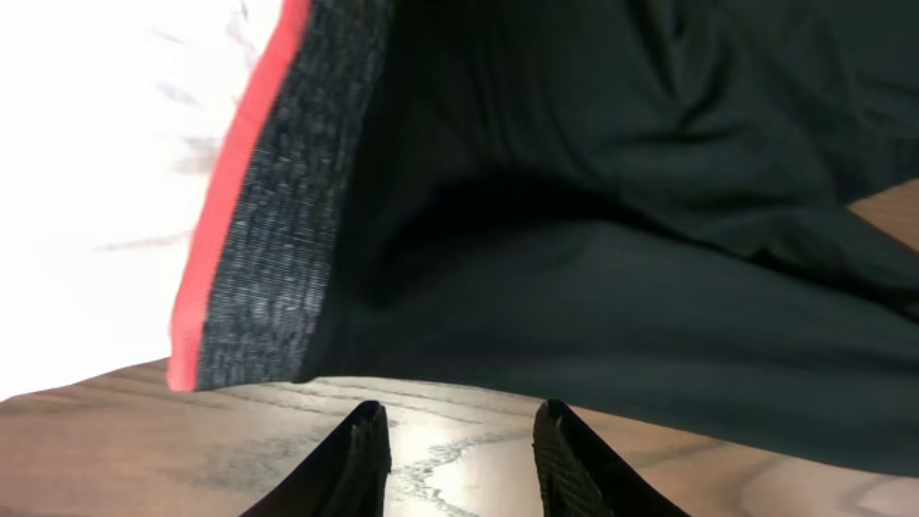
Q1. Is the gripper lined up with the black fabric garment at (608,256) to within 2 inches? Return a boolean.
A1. false

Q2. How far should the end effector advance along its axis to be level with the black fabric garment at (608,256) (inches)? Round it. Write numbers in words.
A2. six inches

